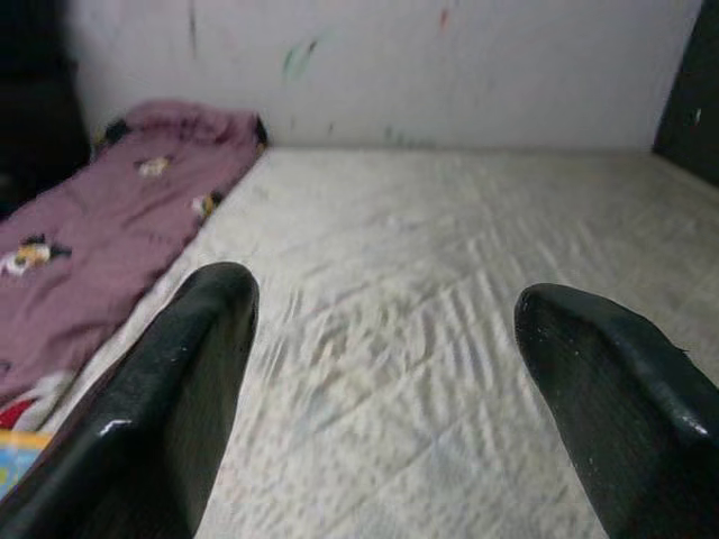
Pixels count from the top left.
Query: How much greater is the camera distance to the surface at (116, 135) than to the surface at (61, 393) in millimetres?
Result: Roughly 817 millimeters
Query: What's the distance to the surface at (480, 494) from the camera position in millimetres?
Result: Roughly 462 millimeters
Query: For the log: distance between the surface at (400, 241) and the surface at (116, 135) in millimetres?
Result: Roughly 1004 millimeters
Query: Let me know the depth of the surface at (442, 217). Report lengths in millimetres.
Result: Roughly 1031 millimeters
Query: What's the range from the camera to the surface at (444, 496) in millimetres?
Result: Roughly 461 millimeters
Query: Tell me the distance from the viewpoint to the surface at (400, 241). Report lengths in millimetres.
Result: Roughly 928 millimeters
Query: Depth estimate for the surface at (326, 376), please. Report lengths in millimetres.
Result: Roughly 605 millimeters
